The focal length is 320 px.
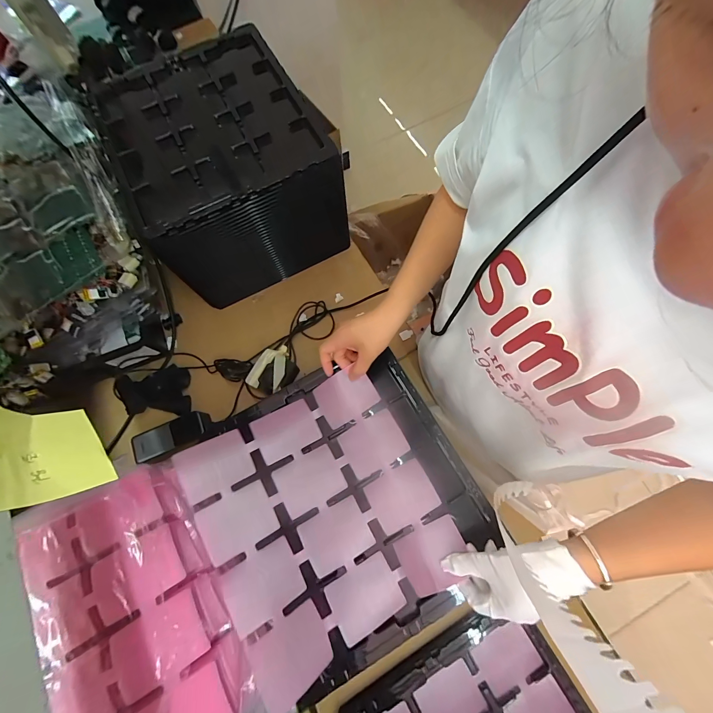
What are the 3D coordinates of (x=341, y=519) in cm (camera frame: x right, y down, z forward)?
(-2.0, 22.7, 44.8)

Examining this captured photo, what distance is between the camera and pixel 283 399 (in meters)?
0.507

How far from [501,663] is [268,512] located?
0.426 m

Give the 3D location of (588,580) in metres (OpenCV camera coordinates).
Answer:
(0.239, 0.232, 0.331)

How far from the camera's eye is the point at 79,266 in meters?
0.510

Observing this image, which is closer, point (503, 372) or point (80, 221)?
point (503, 372)

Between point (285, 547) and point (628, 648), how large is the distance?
4.655 ft

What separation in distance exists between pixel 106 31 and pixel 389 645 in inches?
63.71

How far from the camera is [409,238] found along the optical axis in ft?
4.224

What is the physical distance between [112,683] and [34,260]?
23.37 inches

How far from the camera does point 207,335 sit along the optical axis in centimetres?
68.1

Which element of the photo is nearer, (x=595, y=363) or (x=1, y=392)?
(x=595, y=363)

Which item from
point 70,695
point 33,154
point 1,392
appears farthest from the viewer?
point 33,154

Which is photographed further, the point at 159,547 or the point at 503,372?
the point at 159,547

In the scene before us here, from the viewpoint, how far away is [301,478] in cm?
46.1

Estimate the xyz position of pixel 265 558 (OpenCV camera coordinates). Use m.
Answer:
(-0.118, 0.264, 0.418)

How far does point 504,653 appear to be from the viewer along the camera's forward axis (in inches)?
19.28

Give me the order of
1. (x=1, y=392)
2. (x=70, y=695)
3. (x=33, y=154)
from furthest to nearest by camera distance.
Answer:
(x=33, y=154)
(x=1, y=392)
(x=70, y=695)

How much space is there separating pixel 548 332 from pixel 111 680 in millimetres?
563

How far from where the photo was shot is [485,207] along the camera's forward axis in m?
0.272

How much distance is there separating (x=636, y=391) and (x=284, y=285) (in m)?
0.624

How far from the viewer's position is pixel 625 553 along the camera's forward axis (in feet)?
1.097

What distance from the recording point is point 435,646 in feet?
1.644
